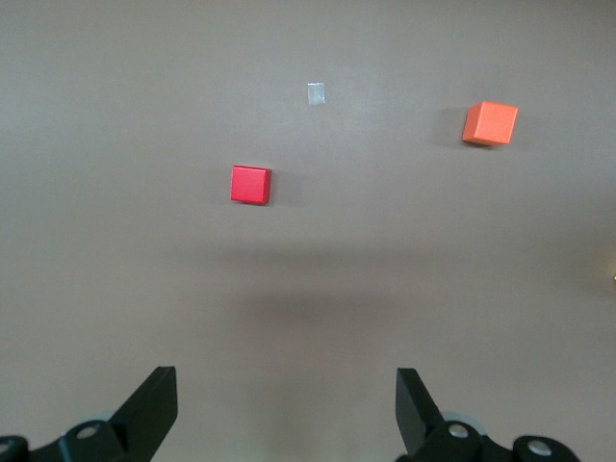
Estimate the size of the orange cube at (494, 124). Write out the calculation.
Actual size ≈ 6.1 cm
Edge pixels: (467, 119), (513, 128)
Size in pixels = sqrt((513 - 467)^2 + (128 - 119)^2) = 47 px
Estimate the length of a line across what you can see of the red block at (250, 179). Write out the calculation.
Actual size ≈ 4.9 cm
Edge pixels: (248, 202), (252, 167)
Size in pixels = sqrt((252 - 248)^2 + (202 - 167)^2) = 35 px
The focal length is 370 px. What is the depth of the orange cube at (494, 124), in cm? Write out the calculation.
Depth = focal length * actual size / size in pixels = 370 * 6.1 / 47 = 48.0 cm
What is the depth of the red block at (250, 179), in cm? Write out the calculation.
Depth = focal length * actual size / size in pixels = 370 * 4.9 / 35 = 51.8 cm
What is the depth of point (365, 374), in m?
0.623
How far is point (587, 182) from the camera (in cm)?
55.4
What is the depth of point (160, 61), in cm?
53.5
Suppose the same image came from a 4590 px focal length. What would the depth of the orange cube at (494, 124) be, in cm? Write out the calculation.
Depth = focal length * actual size / size in pixels = 4590 * 6.1 / 47 = 595.7 cm
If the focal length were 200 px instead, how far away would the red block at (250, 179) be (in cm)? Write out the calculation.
Depth = focal length * actual size / size in pixels = 200 * 4.9 / 35 = 28.0 cm
